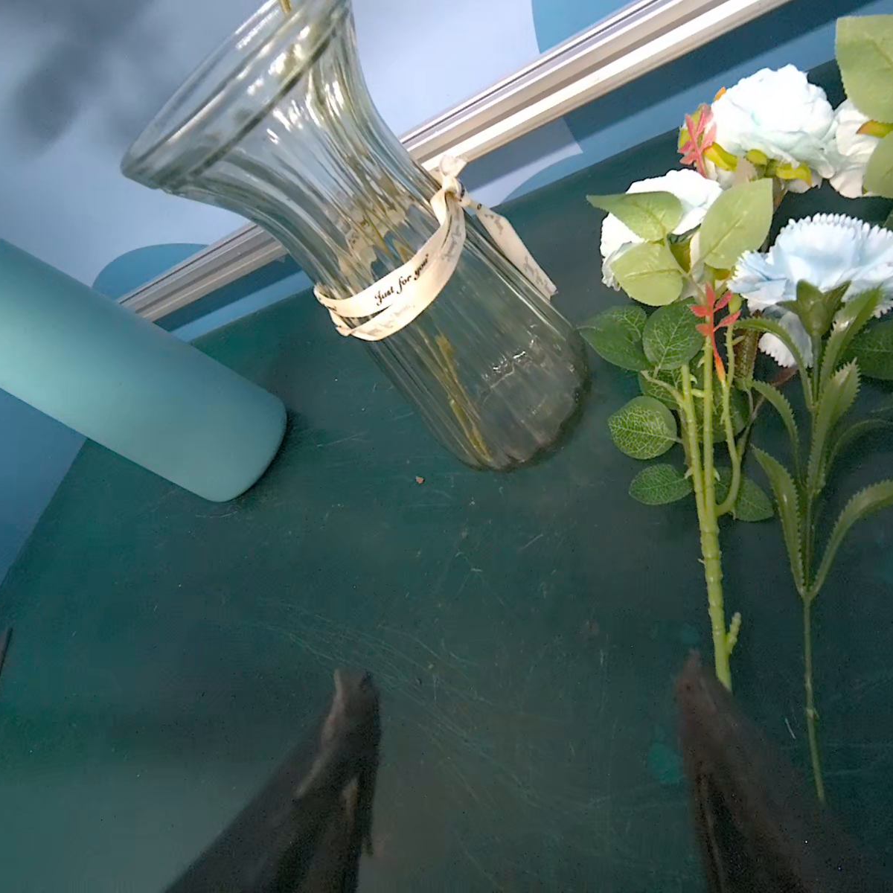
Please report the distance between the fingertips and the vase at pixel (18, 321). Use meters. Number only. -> 0.387
